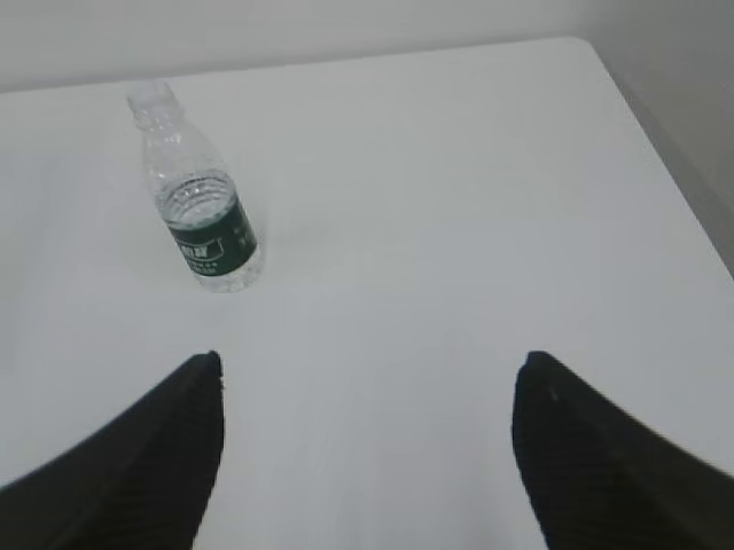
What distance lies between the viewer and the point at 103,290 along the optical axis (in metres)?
0.482

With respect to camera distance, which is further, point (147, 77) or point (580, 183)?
point (147, 77)

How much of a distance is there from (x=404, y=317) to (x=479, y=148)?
222mm

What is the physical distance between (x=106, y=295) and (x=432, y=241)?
0.924 ft

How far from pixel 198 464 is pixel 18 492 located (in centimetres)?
3.4

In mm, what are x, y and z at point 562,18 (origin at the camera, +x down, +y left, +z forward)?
(-291, -238, 699)

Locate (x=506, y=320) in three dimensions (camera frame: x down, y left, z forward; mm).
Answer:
(50, -104, 428)

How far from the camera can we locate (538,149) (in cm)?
56.1

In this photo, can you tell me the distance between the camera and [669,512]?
6.8 centimetres

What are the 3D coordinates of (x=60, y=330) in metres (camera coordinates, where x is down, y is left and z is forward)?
(0.061, 0.249, 0.456)

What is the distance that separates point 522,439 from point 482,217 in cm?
40.5

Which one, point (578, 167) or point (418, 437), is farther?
point (578, 167)

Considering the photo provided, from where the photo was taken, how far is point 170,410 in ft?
0.299

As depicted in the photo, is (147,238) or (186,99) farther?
(186,99)

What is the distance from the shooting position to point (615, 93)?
614 millimetres

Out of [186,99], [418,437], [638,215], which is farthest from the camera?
[186,99]

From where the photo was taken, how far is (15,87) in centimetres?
74.4

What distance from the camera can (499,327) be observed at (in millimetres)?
424

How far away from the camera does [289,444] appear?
0.376 m

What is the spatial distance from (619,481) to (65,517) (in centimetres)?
7.1

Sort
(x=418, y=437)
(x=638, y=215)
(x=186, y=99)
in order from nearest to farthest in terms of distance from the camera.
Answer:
1. (x=418, y=437)
2. (x=638, y=215)
3. (x=186, y=99)

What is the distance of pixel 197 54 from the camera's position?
719 mm

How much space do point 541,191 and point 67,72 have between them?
2.015ft
